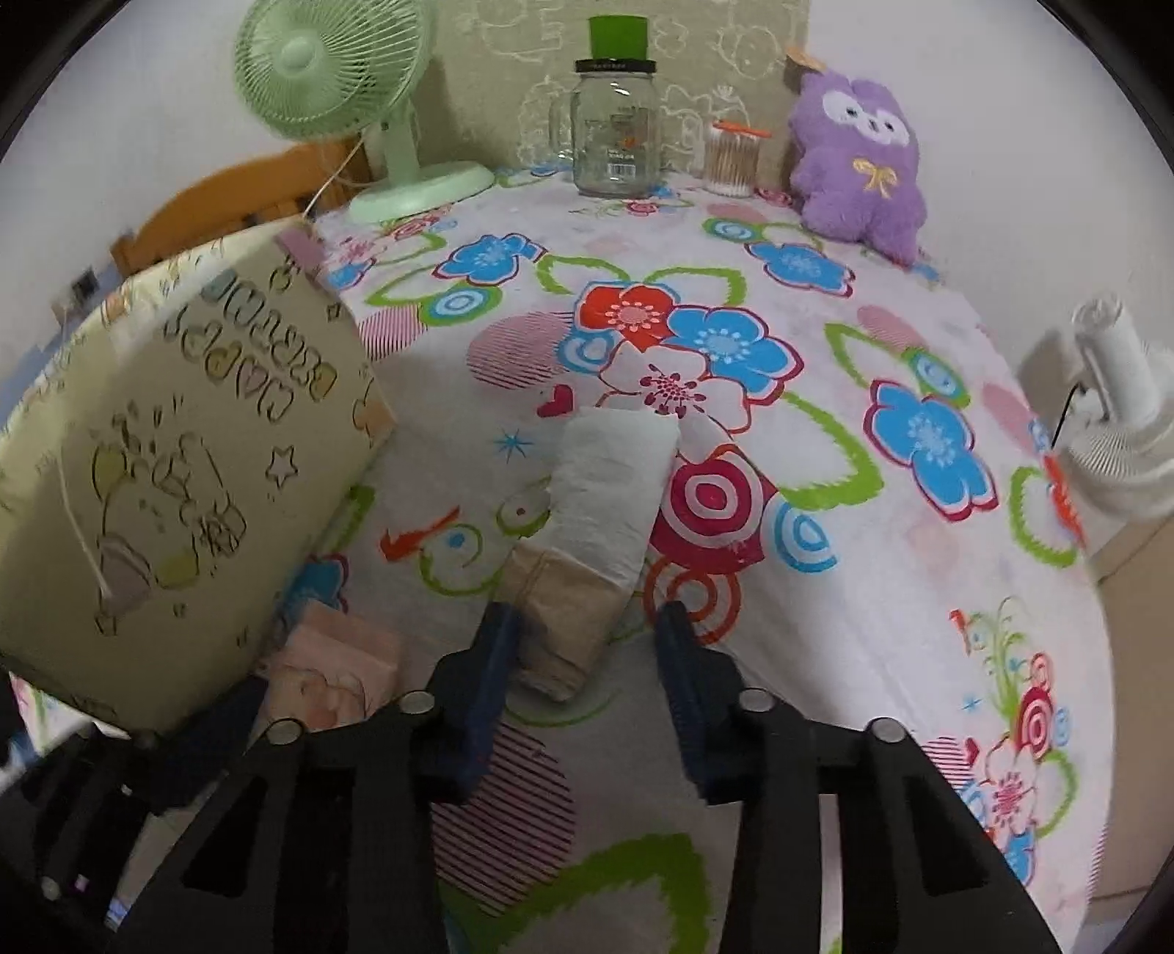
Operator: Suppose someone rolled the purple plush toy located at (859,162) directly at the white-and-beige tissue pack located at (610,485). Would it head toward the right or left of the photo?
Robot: left
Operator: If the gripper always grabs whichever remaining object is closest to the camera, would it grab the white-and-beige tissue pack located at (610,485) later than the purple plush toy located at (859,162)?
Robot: no
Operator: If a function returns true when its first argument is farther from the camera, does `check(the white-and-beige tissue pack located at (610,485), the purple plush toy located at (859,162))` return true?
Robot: no
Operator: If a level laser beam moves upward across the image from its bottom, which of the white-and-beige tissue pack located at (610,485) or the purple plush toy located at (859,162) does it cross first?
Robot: the white-and-beige tissue pack
